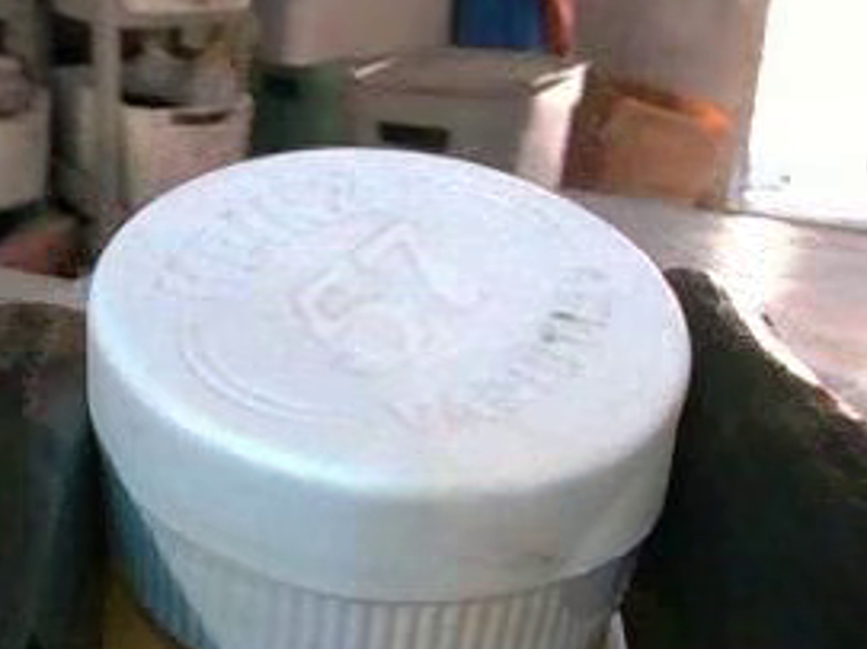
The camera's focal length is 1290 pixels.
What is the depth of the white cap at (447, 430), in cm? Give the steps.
True size ≈ 3.2 cm
Endpoints: (97, 430), (673, 430)
Apparent size = 673 - 97 = 576 px
Distance = focal length * true size / apparent size = 1290 * 3.2 / 576 = 7.2 cm
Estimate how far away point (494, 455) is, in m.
0.067
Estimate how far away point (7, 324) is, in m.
0.087
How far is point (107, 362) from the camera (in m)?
0.074
